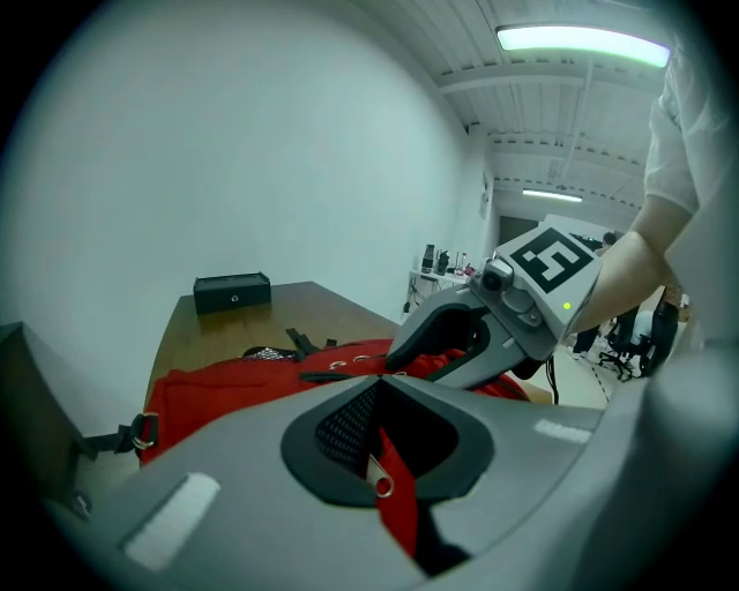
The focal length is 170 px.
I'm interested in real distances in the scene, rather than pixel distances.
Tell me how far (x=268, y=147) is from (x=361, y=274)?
83.6 centimetres

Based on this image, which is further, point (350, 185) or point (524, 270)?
point (350, 185)

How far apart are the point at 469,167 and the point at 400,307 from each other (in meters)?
2.097

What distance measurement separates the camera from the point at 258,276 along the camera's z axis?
1.906 ft

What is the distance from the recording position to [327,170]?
0.728 m

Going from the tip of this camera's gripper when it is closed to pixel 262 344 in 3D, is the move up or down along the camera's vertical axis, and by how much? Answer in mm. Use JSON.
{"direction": "down", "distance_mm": 60}

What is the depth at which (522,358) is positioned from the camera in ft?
0.328

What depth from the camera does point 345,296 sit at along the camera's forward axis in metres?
1.068

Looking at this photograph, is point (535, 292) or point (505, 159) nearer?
point (535, 292)

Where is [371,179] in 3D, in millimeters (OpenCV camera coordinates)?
(-10, -683, 929)

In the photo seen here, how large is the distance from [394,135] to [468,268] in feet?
4.124

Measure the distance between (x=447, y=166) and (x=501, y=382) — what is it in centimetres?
205.8

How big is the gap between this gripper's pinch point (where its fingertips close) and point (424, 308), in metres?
0.086

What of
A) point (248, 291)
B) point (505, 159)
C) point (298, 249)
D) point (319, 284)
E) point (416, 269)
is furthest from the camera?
point (505, 159)

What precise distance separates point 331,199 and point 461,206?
76.29 inches

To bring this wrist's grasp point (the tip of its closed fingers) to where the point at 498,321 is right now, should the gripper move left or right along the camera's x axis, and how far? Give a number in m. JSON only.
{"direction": "right", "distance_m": 0.095}

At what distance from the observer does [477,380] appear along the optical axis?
0.352ft

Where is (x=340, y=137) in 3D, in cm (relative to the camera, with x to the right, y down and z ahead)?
(-16.7, -79.5, 70.3)

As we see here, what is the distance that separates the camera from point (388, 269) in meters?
1.301

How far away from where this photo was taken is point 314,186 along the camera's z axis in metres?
0.716

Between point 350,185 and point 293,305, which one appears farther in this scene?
point 350,185

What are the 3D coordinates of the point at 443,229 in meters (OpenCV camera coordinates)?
(0.800, -0.733, 1.822)

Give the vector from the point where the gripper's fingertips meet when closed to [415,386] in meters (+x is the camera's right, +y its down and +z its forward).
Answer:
(0.015, -0.002, -0.021)

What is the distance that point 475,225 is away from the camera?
1984 mm

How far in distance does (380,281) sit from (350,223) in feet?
1.607

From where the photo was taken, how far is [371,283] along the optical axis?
1.202 metres

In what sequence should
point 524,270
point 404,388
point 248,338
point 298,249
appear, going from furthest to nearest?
1. point 298,249
2. point 248,338
3. point 524,270
4. point 404,388
